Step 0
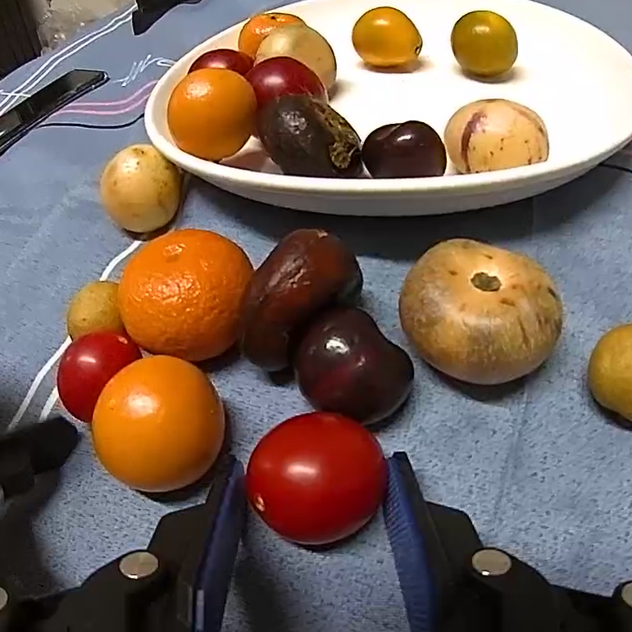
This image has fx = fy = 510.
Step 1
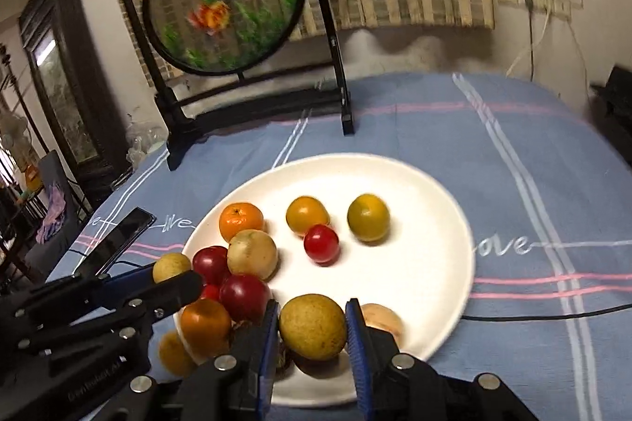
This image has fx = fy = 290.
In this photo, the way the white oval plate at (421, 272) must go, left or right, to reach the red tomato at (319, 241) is left.
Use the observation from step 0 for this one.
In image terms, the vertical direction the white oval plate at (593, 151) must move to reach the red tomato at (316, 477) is down.
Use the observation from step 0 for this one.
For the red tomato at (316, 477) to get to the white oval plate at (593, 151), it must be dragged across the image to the right.
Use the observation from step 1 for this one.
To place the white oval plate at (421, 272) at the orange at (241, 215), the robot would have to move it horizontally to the left in the image.
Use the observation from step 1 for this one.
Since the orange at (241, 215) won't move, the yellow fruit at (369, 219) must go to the left in the image to meet it.
